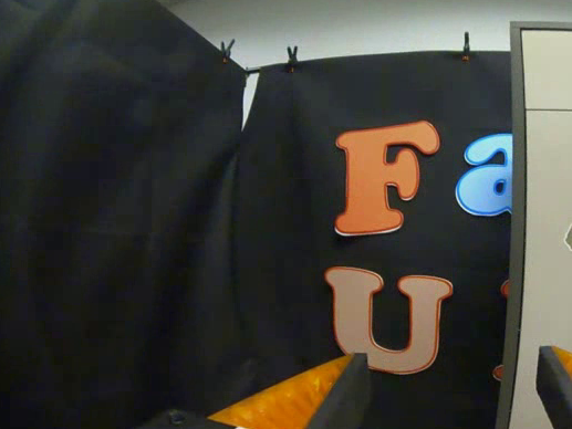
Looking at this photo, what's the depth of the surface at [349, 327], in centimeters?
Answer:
around 78.5cm
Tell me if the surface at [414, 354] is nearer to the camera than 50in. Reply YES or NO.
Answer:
YES
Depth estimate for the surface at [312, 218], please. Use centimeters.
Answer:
around 86.6cm
